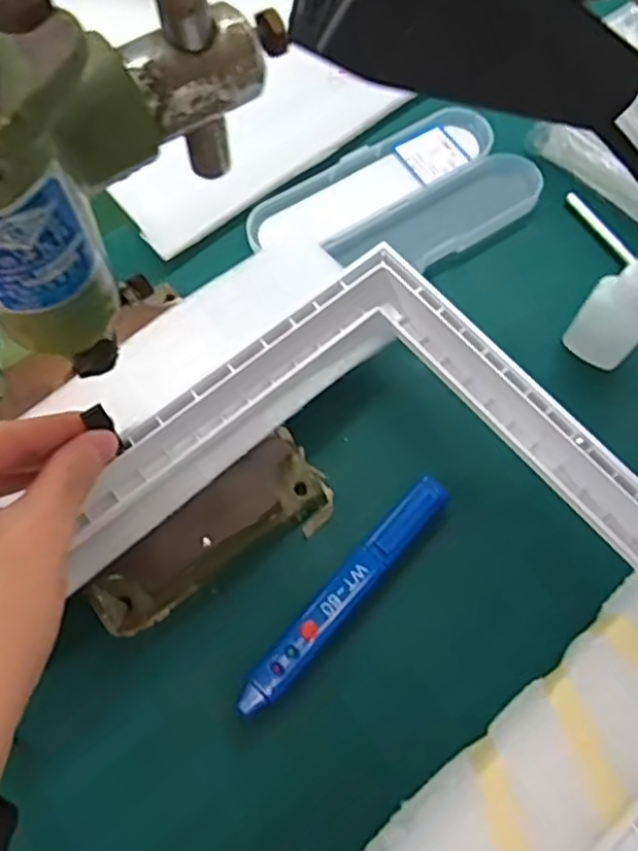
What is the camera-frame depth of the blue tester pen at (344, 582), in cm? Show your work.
Opposite edges: (440, 482), (241, 715)
Physical span parallel to the image plane ≈ 15.0 cm
Apparent span = √((440 − 241)² + (715 − 482)²) = 306 px
Focal length ≈ 710 px
Distance = focal length × physical span ÷ apparent span = 710 × 15.0 ÷ 306 = 34.8 cm
